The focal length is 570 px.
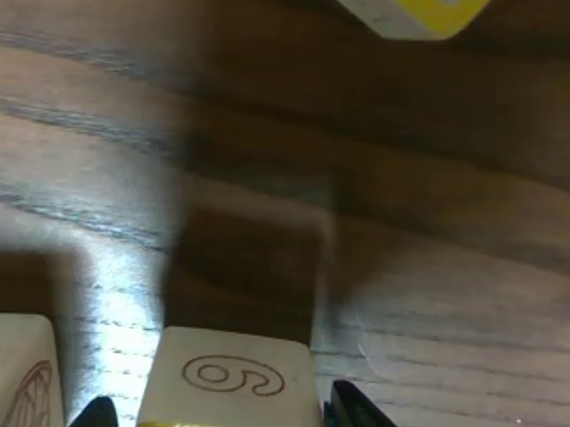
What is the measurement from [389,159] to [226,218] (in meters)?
0.03

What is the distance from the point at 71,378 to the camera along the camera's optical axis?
0.11 m

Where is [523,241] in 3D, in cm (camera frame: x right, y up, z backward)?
(4.3, -0.5, -11.2)

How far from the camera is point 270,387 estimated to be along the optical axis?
0.10m

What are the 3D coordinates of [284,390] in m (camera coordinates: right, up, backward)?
(0.000, -0.030, -0.097)

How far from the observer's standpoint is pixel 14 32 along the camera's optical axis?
0.09 metres

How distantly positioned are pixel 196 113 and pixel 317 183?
1.00 inches

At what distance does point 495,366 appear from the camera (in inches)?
4.70

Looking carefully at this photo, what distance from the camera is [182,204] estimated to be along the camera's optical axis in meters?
0.10

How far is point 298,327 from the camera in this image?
11.4 centimetres

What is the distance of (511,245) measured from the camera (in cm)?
11.2

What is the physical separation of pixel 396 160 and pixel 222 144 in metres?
0.03

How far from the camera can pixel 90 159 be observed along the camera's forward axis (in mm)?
101

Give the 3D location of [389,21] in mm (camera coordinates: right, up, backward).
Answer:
(14, 27, -84)

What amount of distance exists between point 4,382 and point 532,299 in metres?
0.10

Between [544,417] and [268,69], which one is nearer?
[268,69]

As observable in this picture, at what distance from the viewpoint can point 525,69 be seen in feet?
0.34

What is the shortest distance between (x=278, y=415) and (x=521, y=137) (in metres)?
0.06

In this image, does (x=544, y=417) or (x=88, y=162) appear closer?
(x=88, y=162)

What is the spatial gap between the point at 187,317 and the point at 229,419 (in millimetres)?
29
